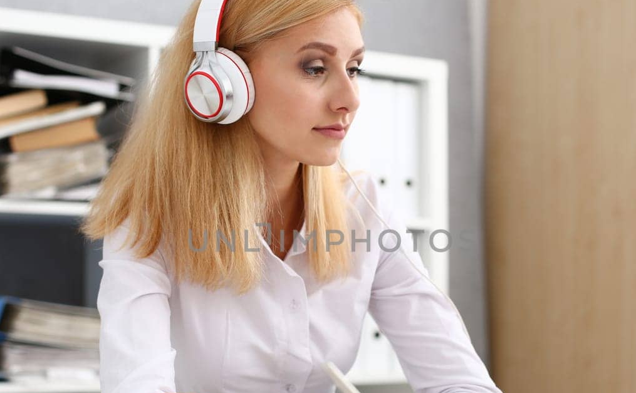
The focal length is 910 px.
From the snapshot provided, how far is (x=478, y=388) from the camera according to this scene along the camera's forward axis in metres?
1.24

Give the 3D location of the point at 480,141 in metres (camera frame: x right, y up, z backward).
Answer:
(0.51, 0.17, -2.86)

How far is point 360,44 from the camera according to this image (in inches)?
49.4

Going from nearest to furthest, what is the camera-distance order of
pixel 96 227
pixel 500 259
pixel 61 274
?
pixel 96 227
pixel 61 274
pixel 500 259

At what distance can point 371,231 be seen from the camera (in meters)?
1.40

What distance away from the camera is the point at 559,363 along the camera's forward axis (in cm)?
247

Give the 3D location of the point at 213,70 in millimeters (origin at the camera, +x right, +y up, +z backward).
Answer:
(-134, 161, -1177)

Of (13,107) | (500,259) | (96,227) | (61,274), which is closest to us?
(96,227)

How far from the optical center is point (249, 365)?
4.13 feet

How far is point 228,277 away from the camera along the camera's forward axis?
1.22 meters

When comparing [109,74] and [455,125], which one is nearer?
[109,74]

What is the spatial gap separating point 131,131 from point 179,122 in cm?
18

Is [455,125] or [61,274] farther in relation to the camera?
[455,125]

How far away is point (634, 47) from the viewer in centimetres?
230

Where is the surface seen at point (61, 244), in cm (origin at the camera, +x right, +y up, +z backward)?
(-62, -12, -221)

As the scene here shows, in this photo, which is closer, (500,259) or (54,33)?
(54,33)

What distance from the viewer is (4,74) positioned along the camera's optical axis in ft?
5.98

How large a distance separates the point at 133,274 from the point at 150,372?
19 centimetres

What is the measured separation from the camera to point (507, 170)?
2.72 m

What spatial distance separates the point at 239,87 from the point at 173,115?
14 centimetres

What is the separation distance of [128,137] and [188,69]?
9.0 inches

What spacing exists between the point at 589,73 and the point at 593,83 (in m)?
0.03

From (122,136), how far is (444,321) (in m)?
0.92
